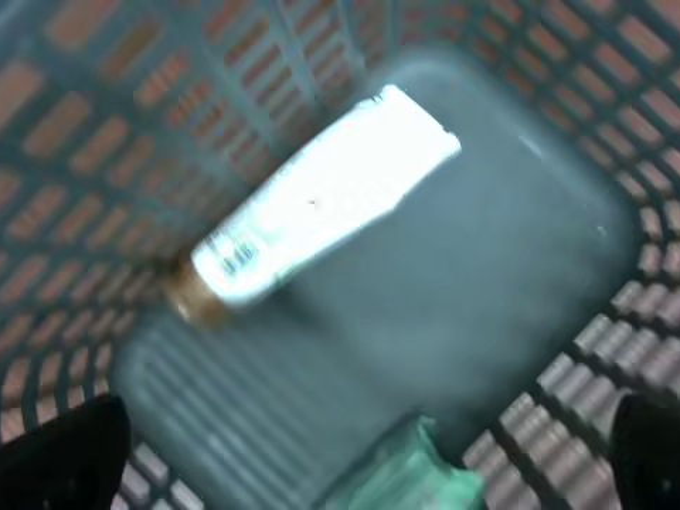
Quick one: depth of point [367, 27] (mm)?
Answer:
Approx. 270 mm
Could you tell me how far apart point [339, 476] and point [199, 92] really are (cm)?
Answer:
Approx. 26.7 cm
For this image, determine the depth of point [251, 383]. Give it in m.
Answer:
Approx. 0.337 m
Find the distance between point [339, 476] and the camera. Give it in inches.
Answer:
Approx. 12.9 in
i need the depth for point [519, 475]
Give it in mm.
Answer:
Approx. 250 mm
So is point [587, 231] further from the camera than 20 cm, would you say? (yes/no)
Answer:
Yes
